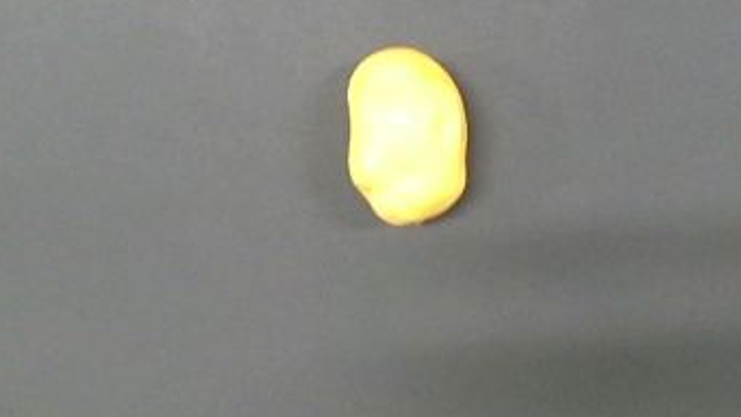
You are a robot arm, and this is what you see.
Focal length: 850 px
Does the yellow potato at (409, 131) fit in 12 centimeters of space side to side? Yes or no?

yes

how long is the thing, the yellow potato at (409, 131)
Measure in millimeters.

92

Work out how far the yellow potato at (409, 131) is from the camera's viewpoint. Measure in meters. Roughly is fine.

0.43

